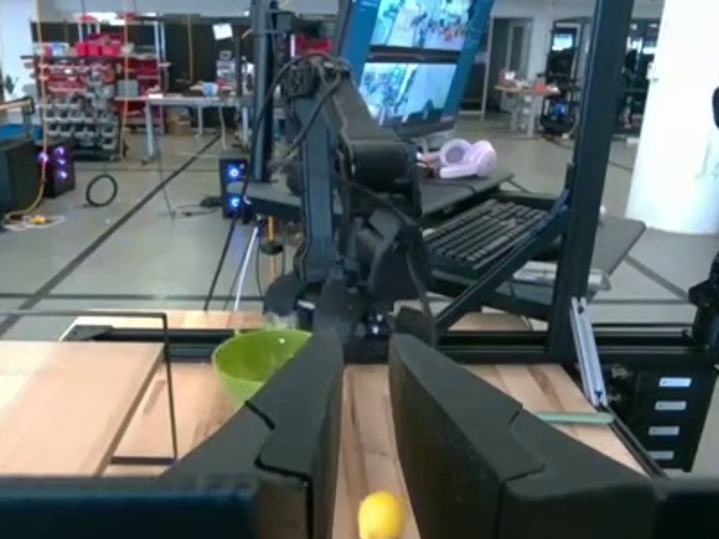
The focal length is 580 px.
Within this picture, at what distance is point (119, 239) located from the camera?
3.17 m

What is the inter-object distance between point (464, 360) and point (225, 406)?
0.957 feet

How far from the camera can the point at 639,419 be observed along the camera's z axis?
0.87 meters

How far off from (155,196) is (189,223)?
0.57 m

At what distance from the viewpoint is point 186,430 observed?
0.57 metres

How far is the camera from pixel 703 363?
837 mm

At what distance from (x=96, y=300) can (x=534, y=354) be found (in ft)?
7.57

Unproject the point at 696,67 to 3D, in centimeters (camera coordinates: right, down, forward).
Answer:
(185.2, -111.9, 332.1)

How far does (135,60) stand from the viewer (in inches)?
169.20

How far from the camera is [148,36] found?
14.286ft

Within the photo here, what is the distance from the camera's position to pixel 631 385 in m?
0.85

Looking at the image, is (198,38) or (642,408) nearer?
(642,408)

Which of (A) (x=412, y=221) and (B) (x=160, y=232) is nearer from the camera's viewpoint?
(A) (x=412, y=221)

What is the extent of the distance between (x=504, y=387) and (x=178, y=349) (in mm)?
382

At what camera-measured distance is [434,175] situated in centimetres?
136.3

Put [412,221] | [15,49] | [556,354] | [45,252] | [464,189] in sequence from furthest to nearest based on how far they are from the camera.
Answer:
[15,49] > [45,252] > [464,189] > [556,354] > [412,221]

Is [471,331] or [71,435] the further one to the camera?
[471,331]

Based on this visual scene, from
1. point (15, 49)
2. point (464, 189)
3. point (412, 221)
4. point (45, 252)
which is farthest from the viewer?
point (15, 49)

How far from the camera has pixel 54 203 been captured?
11.902ft

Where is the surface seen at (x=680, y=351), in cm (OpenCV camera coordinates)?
(43.7, 11.2, 83.4)

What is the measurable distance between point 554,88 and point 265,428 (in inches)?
185.05

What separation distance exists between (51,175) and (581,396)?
13.465 feet

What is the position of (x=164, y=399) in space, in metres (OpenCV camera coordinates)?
(-0.208, 0.138, 0.605)
